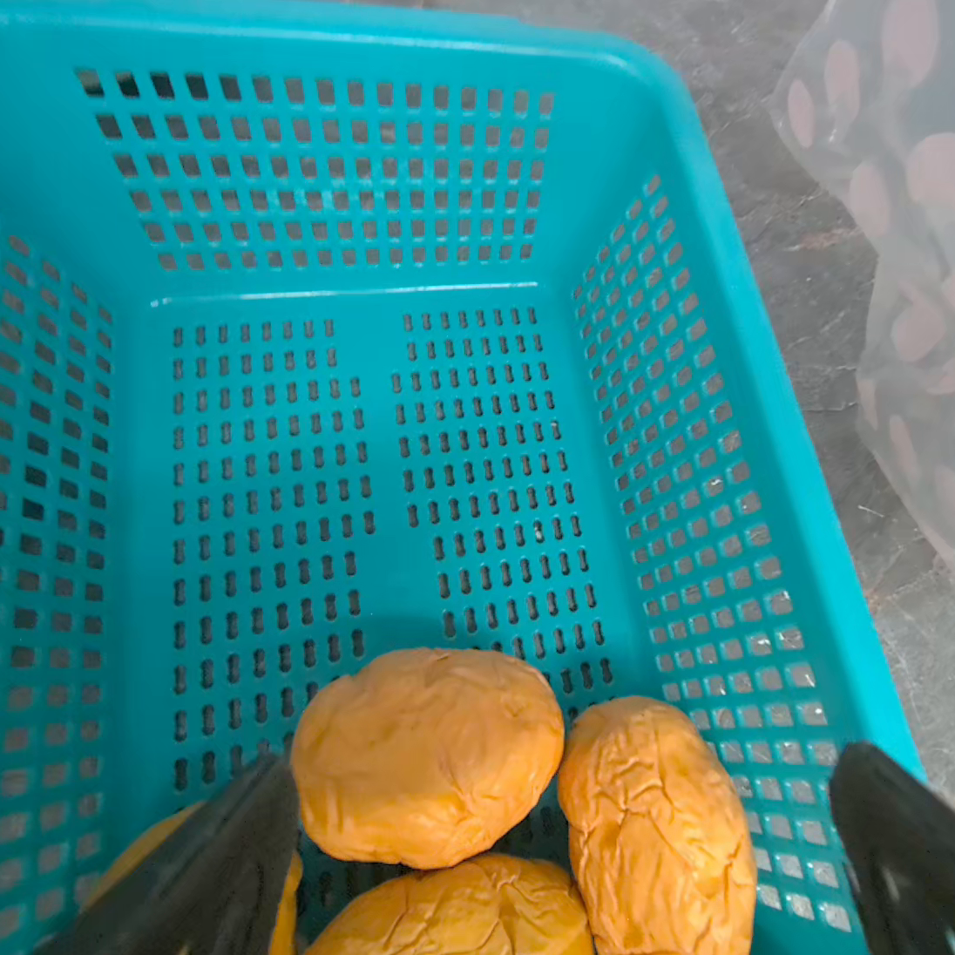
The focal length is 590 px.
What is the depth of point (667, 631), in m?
0.240
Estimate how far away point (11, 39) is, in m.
0.176
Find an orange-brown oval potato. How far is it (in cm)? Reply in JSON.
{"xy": [478, 917], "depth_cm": 17.2}
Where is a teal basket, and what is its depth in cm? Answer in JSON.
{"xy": [293, 369], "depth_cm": 26.6}
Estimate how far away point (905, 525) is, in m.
0.320
